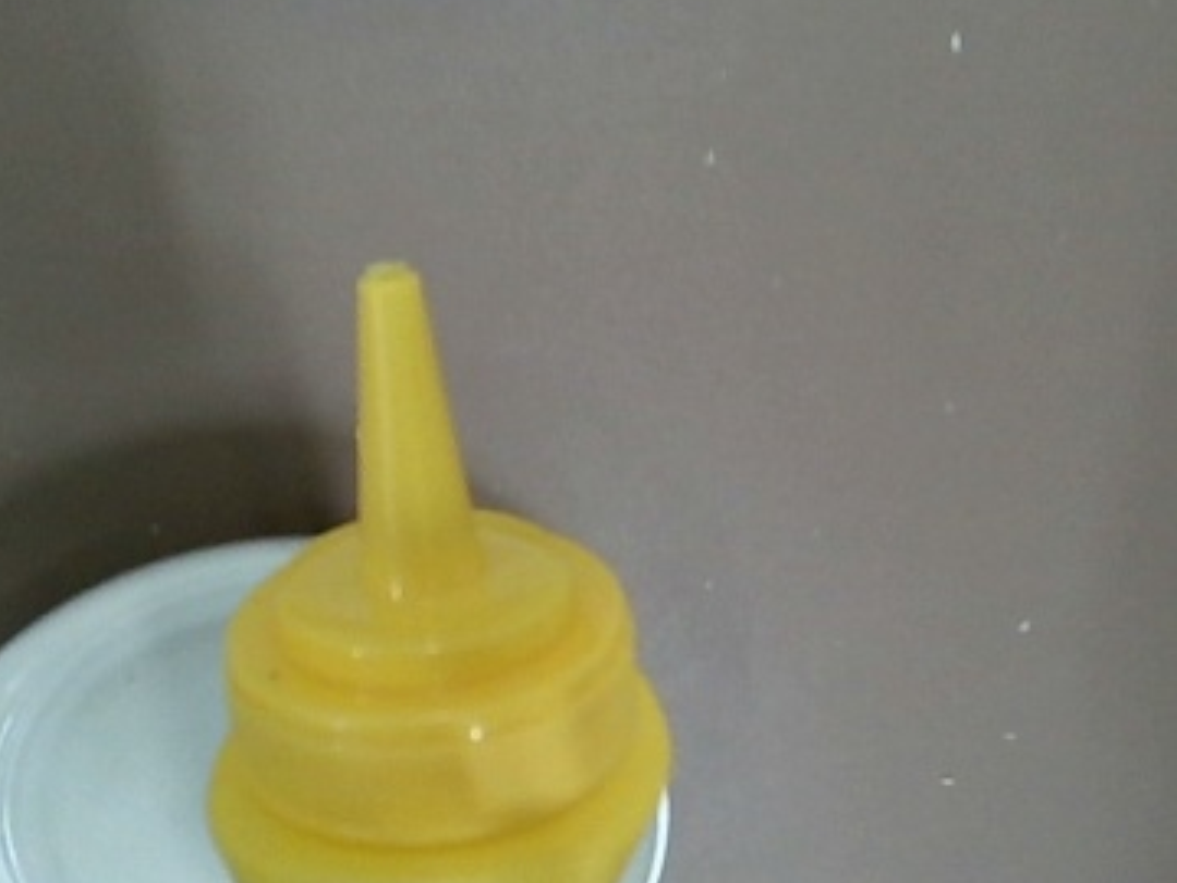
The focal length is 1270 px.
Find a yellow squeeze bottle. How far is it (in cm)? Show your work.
Pixel: (439, 776)
Endpoints: (230, 733), (621, 862)
Apparent span = sqrt((621 - 230)^2 + (862 - 733)^2) = 412 px
Actual span ≈ 3.7 cm
Depth = focal length * actual span / apparent span = 1270 * 3.7 / 412 = 11.4 cm
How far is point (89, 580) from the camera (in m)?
0.313
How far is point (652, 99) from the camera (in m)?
0.290
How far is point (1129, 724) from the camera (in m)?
0.400
